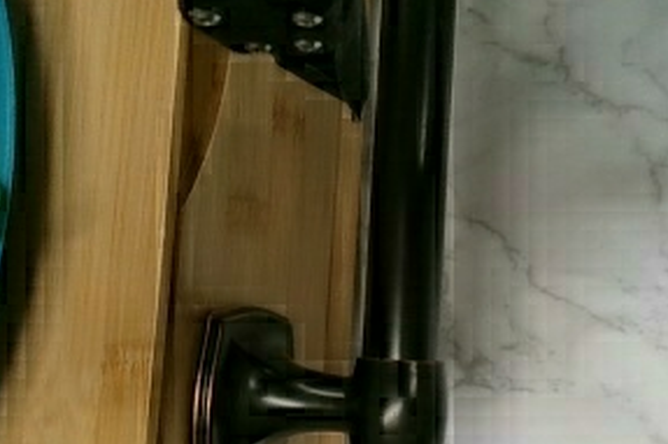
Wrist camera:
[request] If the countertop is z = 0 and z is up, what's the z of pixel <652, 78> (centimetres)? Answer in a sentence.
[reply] Pixel <652, 78> is 0.0 centimetres above the countertop.
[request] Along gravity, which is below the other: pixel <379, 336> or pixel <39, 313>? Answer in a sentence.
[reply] Of pixel <379, 336> and pixel <39, 313>, pixel <379, 336> is lower.
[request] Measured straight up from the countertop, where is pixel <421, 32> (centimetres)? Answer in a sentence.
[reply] Pixel <421, 32> is 9.5 centimetres above the countertop.
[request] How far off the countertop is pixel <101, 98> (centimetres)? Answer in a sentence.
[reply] Relative to the countertop, the height of pixel <101, 98> is 13.6 centimetres.
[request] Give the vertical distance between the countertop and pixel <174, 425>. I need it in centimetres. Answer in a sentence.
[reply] Relative to the countertop, the height of pixel <174, 425> is 12.3 centimetres.
